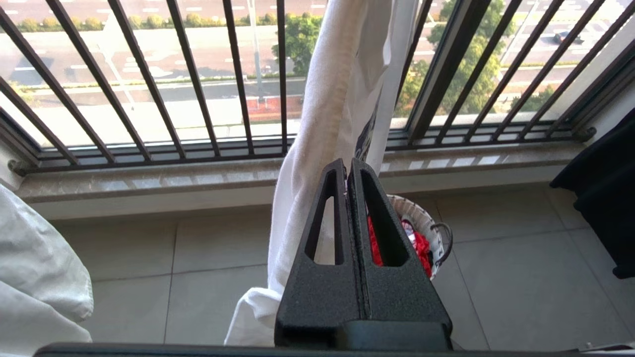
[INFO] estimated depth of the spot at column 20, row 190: 1306 millimetres
